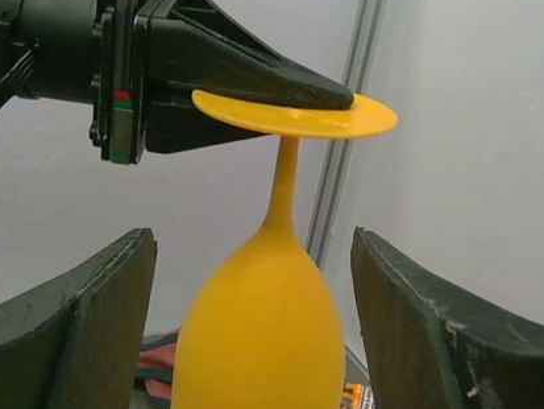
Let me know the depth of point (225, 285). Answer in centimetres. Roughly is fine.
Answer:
21
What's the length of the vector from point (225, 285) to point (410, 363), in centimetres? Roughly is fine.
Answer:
12
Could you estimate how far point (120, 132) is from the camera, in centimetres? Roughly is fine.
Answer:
20
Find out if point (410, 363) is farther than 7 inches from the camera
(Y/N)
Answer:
N
